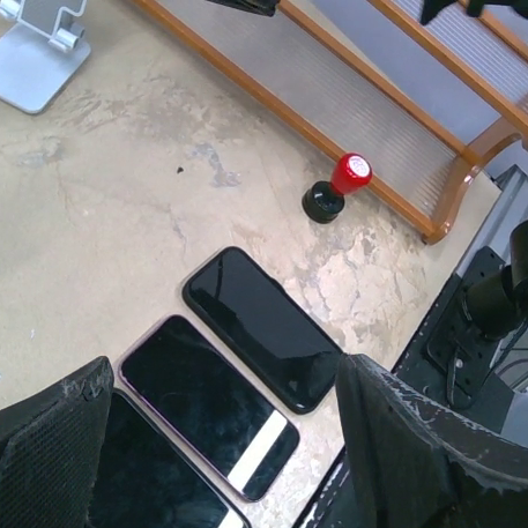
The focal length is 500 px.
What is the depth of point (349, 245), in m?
0.526
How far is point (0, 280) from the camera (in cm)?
36.1
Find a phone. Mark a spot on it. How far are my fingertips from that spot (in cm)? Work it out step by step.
Where the fingertips would meet: at (234, 366), depth ~ 14.8 cm
Phone: at (176, 370), depth ~ 38.0 cm
Ahead = object depth - fingertip depth = 38.0 - 14.8 = 23.2 cm
Right of the fingertips ~ -5.7 cm
Down from the fingertips ~ 4.2 cm
Distance = sqrt(ahead**2 + right**2 + down**2) = sqrt(23.2**2 + (-5.7)**2 + 4.2**2) = 24.3 cm
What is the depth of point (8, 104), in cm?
42.5
